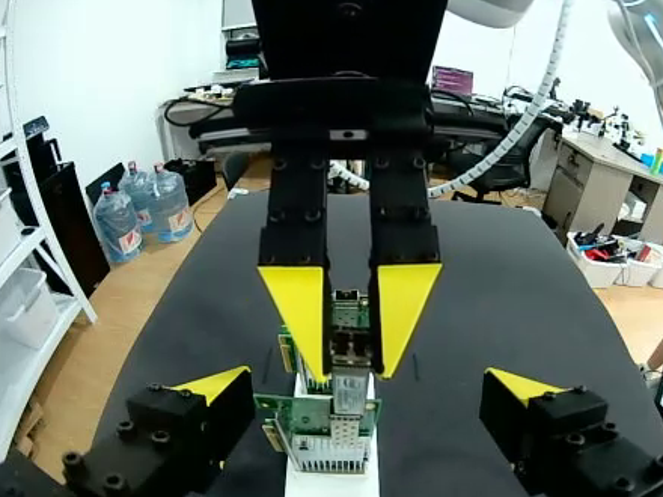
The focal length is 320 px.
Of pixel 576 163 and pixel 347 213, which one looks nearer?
pixel 347 213

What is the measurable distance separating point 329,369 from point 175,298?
36.4cm

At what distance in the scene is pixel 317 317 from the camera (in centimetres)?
11.5

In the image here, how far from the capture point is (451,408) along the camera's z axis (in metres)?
0.274

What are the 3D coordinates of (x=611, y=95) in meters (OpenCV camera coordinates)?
(2.618, -1.530, 1.875)

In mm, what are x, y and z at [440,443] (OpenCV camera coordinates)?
(99, 185, 245)

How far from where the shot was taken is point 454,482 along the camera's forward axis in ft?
0.689

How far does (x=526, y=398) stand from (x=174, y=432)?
9.3 centimetres

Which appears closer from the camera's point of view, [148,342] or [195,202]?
[148,342]

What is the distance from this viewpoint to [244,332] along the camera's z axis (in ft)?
1.201

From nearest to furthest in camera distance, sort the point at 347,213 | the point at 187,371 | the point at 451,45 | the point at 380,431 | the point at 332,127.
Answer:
the point at 332,127, the point at 380,431, the point at 187,371, the point at 347,213, the point at 451,45

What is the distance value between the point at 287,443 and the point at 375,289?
0.126 meters

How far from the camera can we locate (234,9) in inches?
97.23

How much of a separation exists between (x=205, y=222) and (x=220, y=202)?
284mm

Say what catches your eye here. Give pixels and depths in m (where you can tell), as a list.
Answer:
- optical module [347, 329]
- metal port cage [345, 431]: 0.160 m

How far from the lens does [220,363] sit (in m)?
0.326

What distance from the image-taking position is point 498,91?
2328 millimetres

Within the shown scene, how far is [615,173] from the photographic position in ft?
4.223
